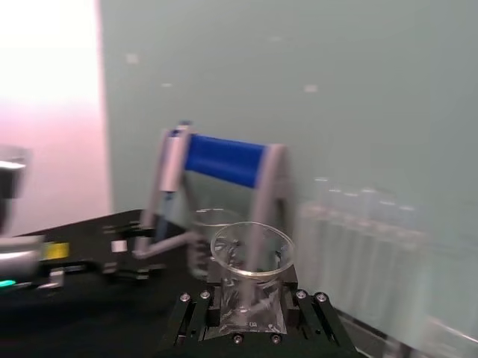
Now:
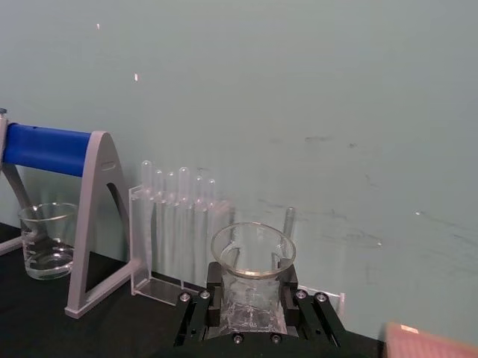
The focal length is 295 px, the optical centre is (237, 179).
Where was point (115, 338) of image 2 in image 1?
out of view
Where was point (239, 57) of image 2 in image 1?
[454, 59]
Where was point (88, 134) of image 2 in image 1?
[262, 147]
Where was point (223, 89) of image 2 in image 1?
[424, 98]
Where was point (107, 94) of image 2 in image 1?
[277, 106]
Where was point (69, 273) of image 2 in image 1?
hidden
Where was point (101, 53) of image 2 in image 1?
[276, 65]
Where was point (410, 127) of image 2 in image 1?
out of view
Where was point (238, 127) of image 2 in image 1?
[441, 144]
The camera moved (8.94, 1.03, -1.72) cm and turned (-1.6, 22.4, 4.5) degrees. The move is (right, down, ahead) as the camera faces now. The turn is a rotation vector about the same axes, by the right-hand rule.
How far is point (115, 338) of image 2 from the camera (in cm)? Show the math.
Match in image 1: out of view, so can't triangulate
Estimated depth ≈ 40.3 cm
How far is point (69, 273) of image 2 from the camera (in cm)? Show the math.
Match in image 1: hidden, so can't triangulate
Estimated depth ≈ 53.1 cm
